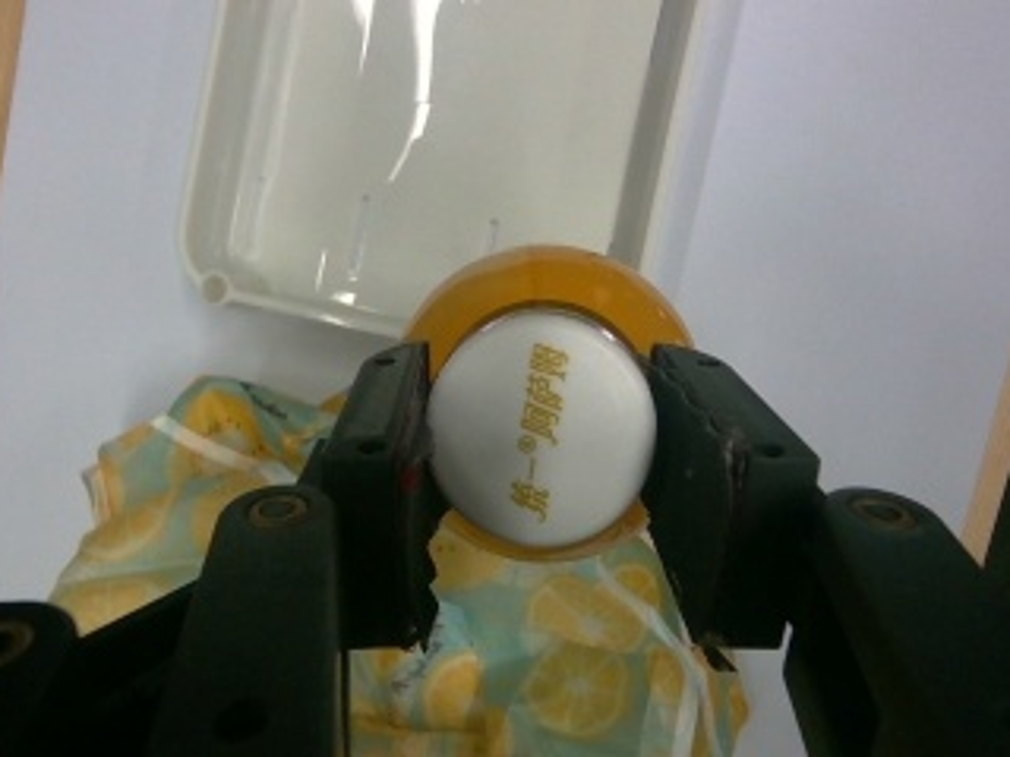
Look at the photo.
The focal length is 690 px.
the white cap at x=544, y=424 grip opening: 1.2 in
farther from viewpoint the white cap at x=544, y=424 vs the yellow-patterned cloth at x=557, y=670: the yellow-patterned cloth
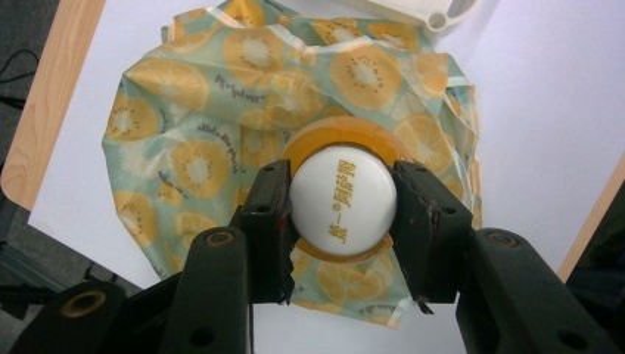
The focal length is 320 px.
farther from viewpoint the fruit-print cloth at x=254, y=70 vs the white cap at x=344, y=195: the fruit-print cloth
